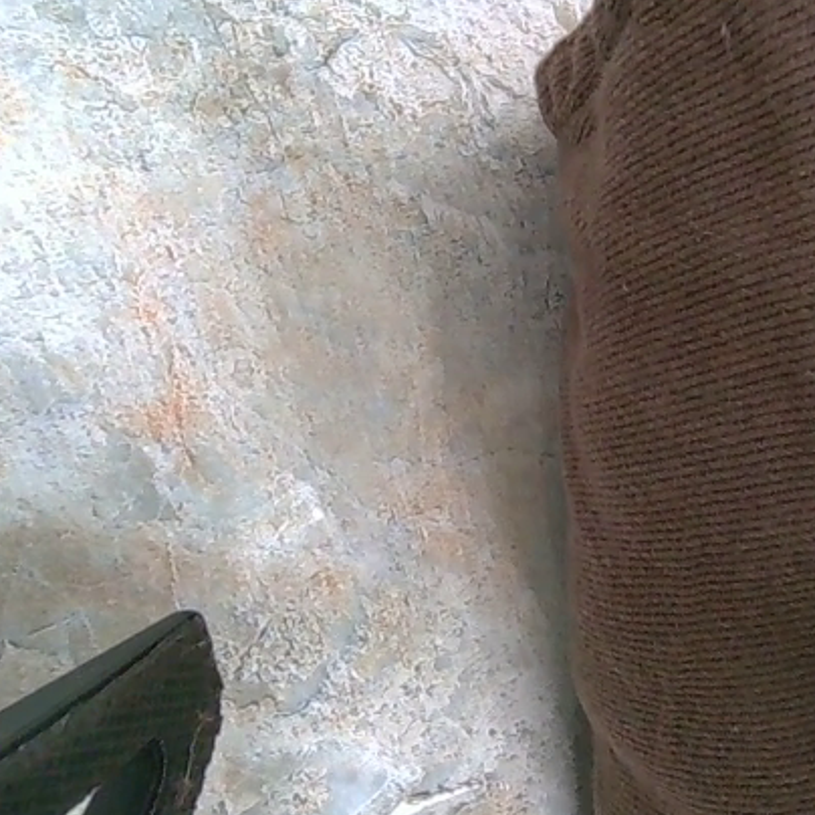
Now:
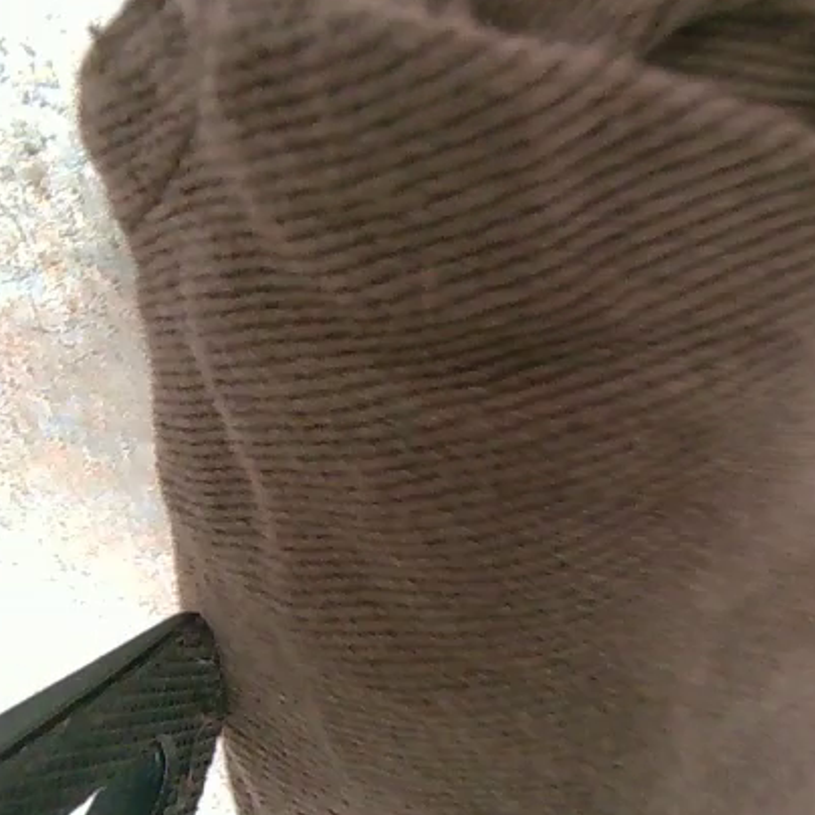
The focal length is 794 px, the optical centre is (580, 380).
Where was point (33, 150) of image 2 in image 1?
[279, 52]
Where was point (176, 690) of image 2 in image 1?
on the gripper
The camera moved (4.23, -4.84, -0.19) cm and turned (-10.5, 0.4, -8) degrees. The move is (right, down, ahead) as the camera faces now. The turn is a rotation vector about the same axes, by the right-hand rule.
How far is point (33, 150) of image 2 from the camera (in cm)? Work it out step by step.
In image 1: (279, 52)
Lens distortion: too large to triangulate
Estimated depth: about 11.9 cm
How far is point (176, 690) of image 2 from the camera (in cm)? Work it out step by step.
In image 1: it moves with the camera, so can't triangulate
Estimated depth: about 8.6 cm
